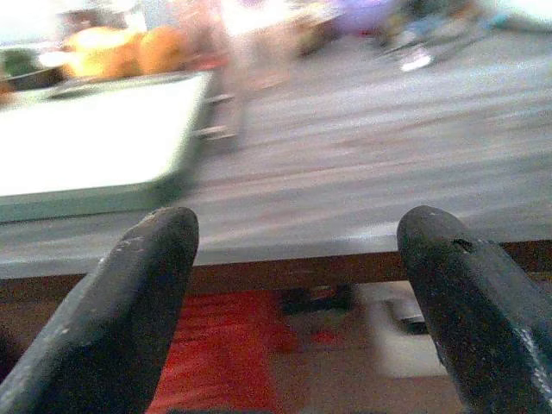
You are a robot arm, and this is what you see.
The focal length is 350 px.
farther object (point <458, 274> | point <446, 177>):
Point <446, 177>.
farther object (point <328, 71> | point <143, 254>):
Point <328, 71>.
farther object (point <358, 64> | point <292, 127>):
Point <358, 64>.
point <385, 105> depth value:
37.9 centimeters.
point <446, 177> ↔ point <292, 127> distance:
15.8 centimeters.
